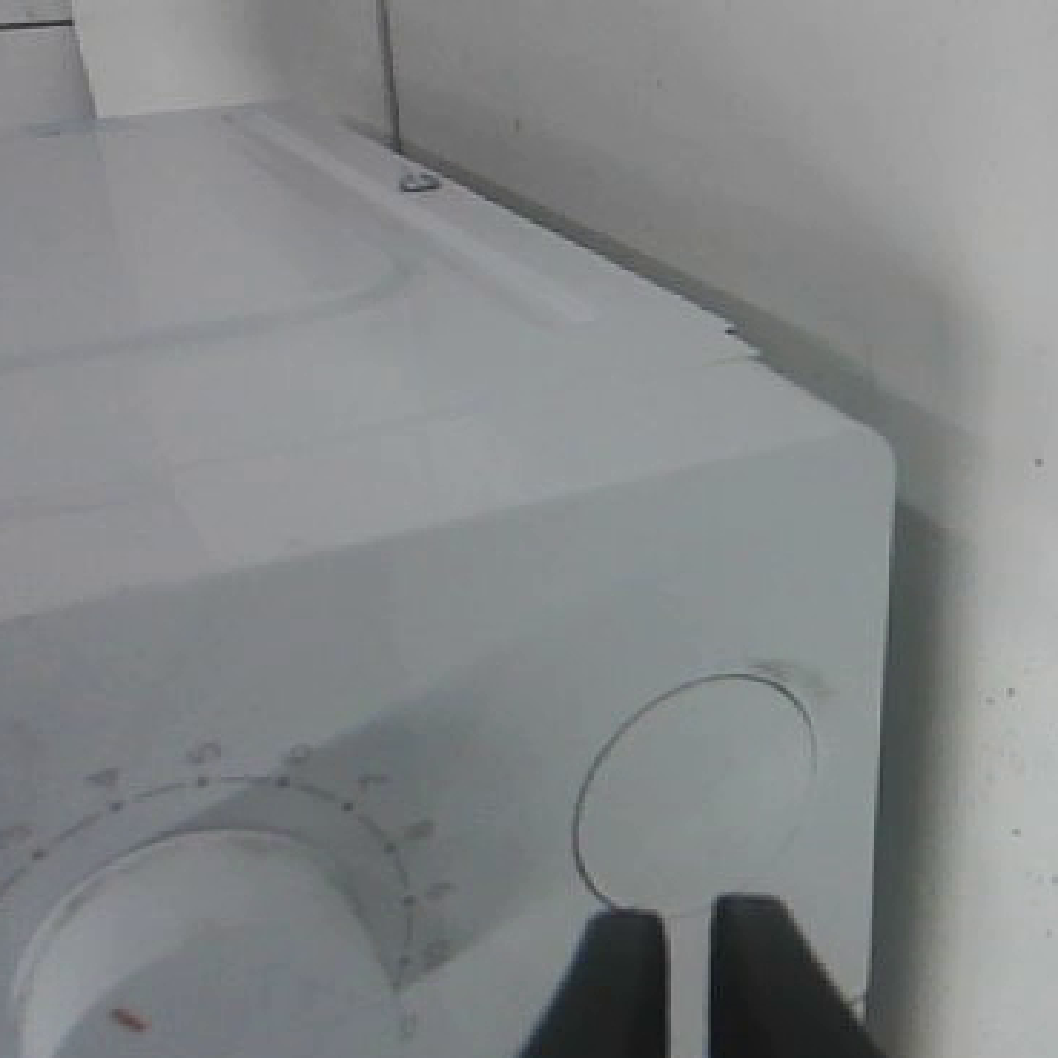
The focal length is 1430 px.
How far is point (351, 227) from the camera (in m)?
0.27
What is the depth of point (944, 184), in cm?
18.5
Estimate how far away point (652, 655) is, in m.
0.17
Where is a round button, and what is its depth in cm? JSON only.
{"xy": [698, 789], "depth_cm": 17.6}
